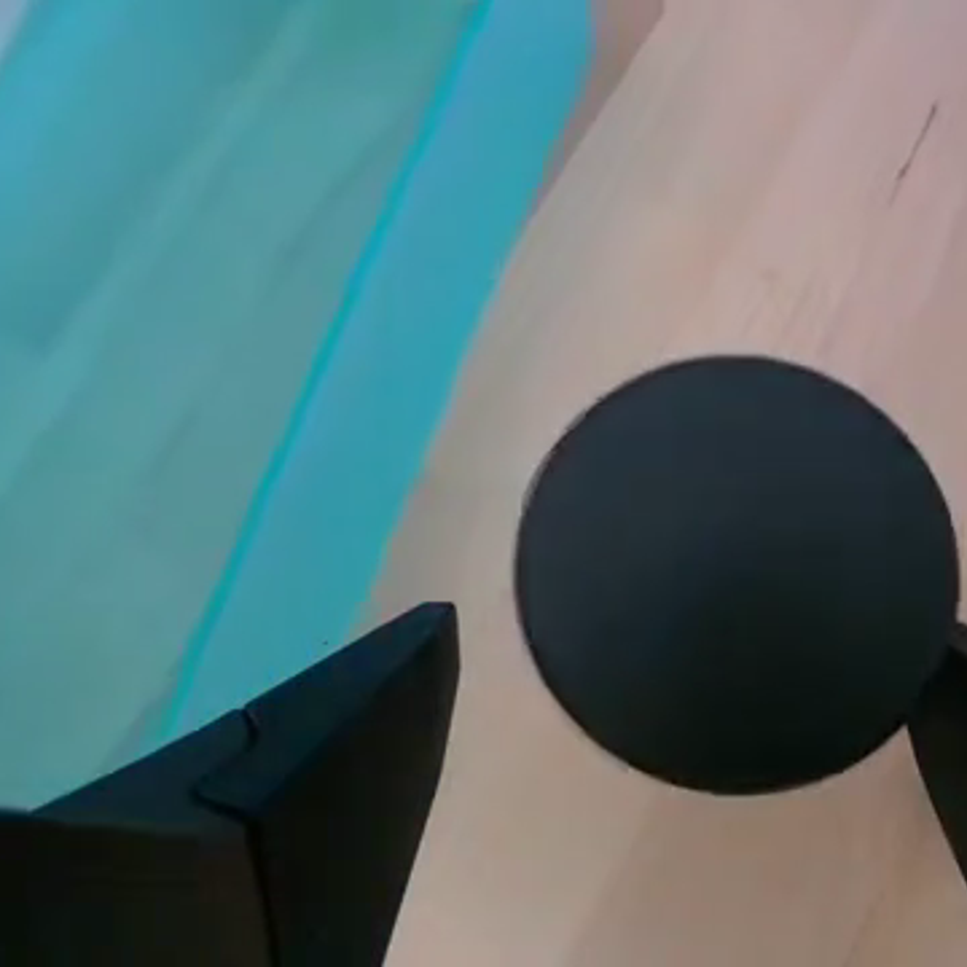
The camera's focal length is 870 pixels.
Q1. What is the distance between the camera and the round black cap located at (740, 570)?
A1. The camera is 3.3 inches from the round black cap located at (740, 570).

Q2. Would the jaws have to travel up or down in the wrist-cam image to be aimed directly at the round black cap located at (740, 570)?
A2. Up, in the image.

